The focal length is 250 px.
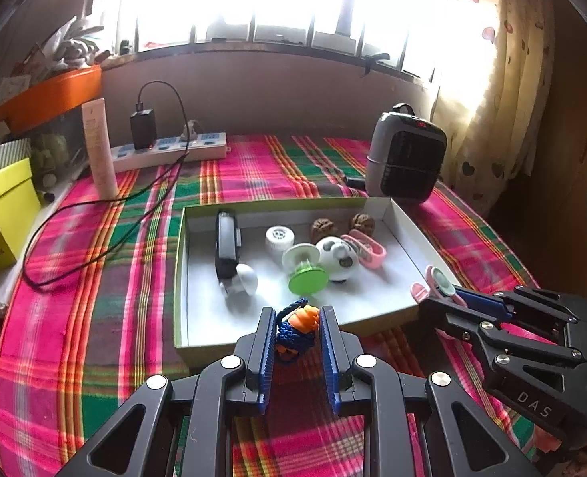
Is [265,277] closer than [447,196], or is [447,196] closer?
[265,277]

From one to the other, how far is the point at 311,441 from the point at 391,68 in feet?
2.545

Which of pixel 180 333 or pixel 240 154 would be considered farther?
pixel 240 154

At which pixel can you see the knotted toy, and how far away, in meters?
(297, 327), 0.106 meters

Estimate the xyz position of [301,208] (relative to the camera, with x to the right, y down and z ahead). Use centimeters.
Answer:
(0.8, -3.2, 26.1)

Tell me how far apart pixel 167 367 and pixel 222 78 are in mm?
558

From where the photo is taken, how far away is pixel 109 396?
0.112 m

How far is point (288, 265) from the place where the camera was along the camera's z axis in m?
0.208

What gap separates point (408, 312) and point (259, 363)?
0.140 m

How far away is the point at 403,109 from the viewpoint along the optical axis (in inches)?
12.42

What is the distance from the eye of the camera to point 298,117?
56.4 cm

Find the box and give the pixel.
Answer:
(185, 283)

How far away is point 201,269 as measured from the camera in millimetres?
211

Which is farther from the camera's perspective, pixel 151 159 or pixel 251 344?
pixel 151 159

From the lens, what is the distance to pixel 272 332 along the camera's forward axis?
0.327ft

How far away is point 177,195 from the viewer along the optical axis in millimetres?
297

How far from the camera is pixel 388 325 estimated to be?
0.179m

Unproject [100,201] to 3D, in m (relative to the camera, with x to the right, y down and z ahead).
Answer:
(-0.260, -0.053, 0.256)

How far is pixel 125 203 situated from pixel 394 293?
0.344 metres
